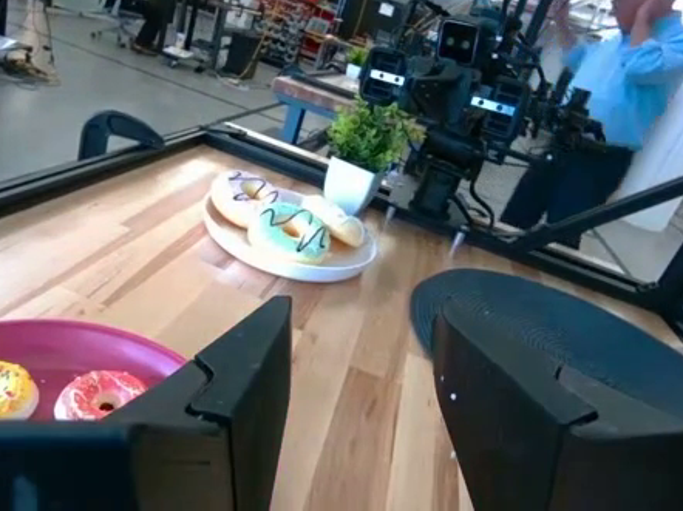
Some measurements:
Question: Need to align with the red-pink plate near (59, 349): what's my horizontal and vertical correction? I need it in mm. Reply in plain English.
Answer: Pointing the fingers straight at the red-pink plate near (59, 349) calls for a shift of 169mm to the left and 109mm down.

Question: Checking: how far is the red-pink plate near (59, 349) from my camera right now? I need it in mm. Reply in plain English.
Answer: The red-pink plate near (59, 349) appears at a camera distance of 297mm.

